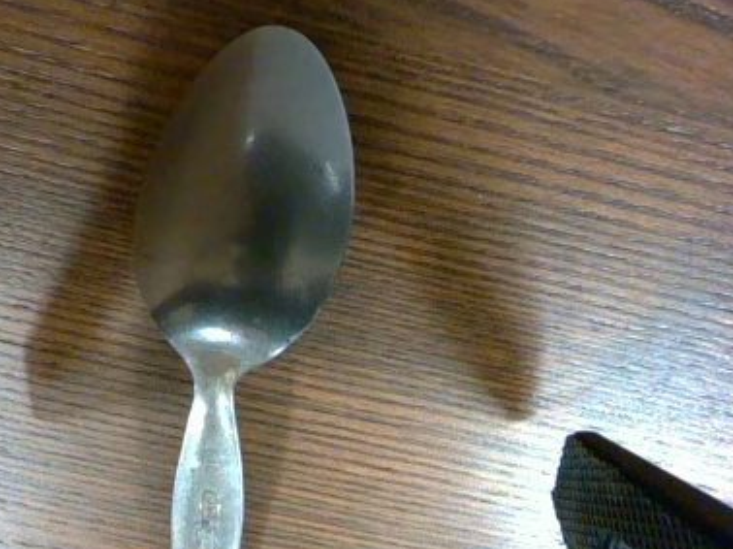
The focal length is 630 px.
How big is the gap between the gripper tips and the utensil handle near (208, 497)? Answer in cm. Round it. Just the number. 1
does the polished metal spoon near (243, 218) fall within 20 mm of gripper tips no
